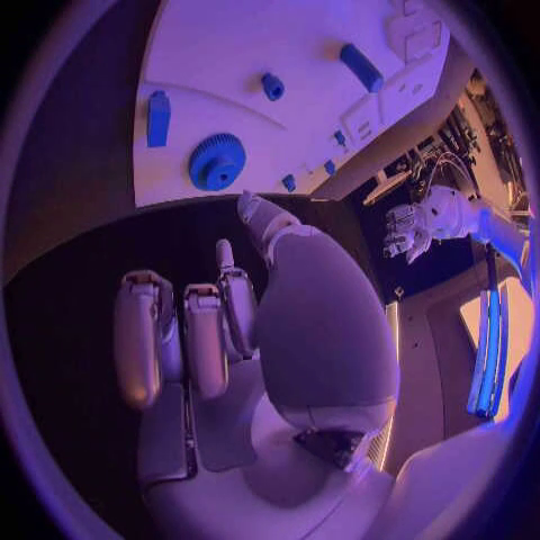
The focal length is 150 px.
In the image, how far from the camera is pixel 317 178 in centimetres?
31.1

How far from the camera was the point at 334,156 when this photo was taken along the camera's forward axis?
250mm

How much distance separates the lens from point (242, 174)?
18.3 centimetres

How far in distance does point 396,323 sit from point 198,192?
261.8cm

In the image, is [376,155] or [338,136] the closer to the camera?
[338,136]

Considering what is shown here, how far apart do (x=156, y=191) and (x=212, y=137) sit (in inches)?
2.86

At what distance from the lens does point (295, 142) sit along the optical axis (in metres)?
0.17

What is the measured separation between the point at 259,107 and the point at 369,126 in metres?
0.21

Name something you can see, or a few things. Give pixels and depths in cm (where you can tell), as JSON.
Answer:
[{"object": "gear", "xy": [217, 161], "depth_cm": 12.0}, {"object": "blue block", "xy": [158, 118]}]

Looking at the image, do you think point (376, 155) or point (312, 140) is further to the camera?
point (376, 155)

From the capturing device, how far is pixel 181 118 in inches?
3.10

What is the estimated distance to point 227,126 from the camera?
0.11m

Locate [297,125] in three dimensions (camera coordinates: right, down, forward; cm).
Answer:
(3.5, -13.0, 13.8)

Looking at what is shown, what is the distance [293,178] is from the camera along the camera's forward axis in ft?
0.80

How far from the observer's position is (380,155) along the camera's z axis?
0.33 meters

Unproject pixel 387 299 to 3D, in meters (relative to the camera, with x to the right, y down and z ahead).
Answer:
(2.098, 0.422, 2.096)

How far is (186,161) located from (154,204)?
0.187 ft

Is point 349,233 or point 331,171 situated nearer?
point 331,171
